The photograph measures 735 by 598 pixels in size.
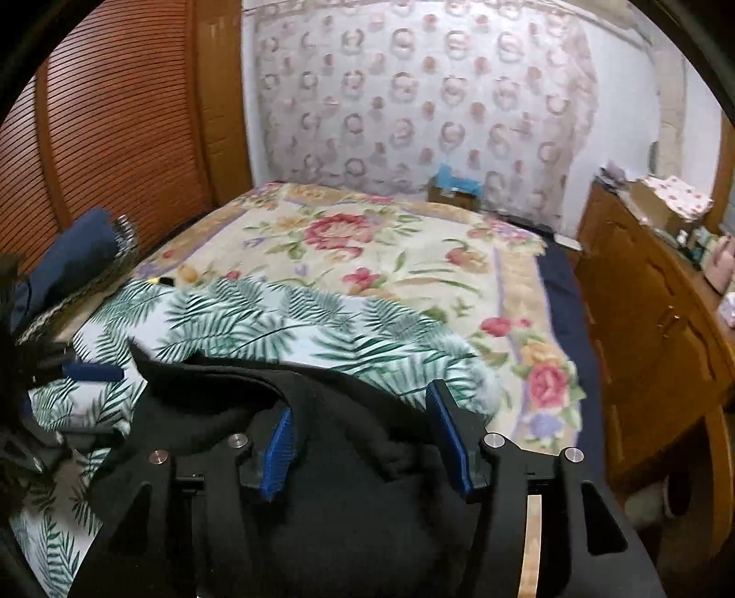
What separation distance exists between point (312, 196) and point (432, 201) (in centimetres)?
73.0

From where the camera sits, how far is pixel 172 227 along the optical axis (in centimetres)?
96.9

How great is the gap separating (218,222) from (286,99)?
1.28m

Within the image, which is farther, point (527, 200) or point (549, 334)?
point (527, 200)

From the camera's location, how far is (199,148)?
0.95 m

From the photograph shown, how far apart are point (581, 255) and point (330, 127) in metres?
1.85

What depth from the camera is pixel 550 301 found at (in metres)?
0.73

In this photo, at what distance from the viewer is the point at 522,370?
1.822ft

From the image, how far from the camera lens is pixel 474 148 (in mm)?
1426

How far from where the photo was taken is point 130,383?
0.17 metres

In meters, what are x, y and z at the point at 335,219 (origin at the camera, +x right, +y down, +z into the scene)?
(-0.112, -0.368, 1.036)

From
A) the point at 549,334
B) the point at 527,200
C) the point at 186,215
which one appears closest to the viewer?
the point at 549,334

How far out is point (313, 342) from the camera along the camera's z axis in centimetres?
25.4

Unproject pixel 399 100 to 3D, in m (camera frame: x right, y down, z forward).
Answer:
(0.213, -1.319, 1.373)

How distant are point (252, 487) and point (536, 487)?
82 mm

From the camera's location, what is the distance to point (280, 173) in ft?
6.46

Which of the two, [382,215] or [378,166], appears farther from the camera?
[378,166]

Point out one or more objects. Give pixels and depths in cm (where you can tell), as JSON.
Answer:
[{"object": "folded navy cloth", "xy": [73, 263]}, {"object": "wooden cabinet", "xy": [652, 330]}, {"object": "floral blanket", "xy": [368, 247], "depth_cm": 88.9}]
